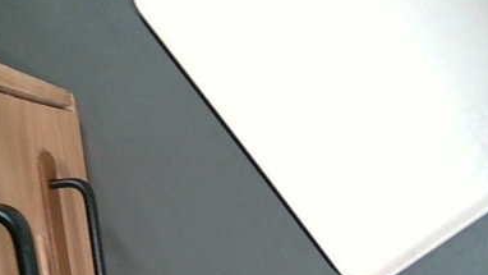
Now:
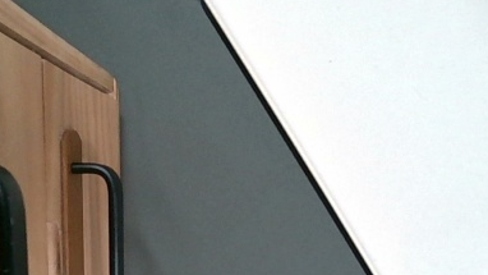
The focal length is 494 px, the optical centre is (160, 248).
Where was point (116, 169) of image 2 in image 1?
[85, 176]
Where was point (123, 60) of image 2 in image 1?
[76, 75]
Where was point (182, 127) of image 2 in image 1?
[136, 129]
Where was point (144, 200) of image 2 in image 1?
[111, 197]
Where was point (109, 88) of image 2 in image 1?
[68, 103]
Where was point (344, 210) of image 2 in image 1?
[284, 187]
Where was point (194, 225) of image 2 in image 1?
[158, 214]
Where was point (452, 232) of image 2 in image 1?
[375, 195]
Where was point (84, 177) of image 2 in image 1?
[61, 190]
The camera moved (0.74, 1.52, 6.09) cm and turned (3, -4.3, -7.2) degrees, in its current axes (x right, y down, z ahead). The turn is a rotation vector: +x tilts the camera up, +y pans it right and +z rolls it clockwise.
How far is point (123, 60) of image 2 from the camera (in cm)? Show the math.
Match in image 1: (76, 75)
Lens distortion: small
Corrected for the turn = (76, 75) rotated by (-3, 4.3, 7.2) degrees = (135, 98)
Disparity in y = 98 - 60 = 38 px
Pixels from centre = 98 - 248 = -150 px
Depth = (focal length * move down - pixels from centre * move ahead) / disparity = (494 * 1.52 - (-150) * 6.09) / 38 = (750.88 - (-913.5)) / 38 = 1664.38 / 38 = 43.8 cm
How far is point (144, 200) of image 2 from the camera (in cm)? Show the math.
Match in image 1: (111, 197)
Lens distortion: small
Corrected for the turn = (111, 197) rotated by (-3, 4.3, 7.2) degrees = (153, 220)
Disparity in y = 220 - 200 = 20 px
Pixels from centre = 220 - 248 = -28 px
Depth = (focal length * move down - pixels from centre * move ahead) / disparity = (494 * 1.52 - (-28) * 6.09) / 20 = (750.88 - (-170.52)) / 20 = 921.4 / 20 = 46.1 cm
